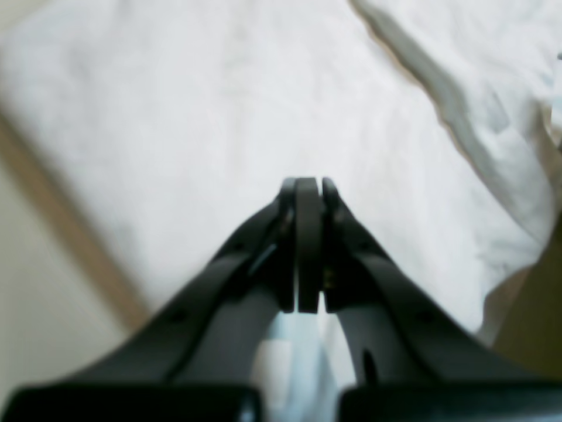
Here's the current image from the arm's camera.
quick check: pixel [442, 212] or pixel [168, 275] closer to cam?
Pixel [168, 275]

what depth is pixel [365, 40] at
Around 20.2 cm

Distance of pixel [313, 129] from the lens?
Around 17.9 cm

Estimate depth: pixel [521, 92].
Around 21.7 cm

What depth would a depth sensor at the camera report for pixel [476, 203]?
Around 19.0 cm

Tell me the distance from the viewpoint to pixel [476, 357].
Around 5.3 cm

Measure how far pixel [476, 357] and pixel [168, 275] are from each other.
Around 12.3 cm

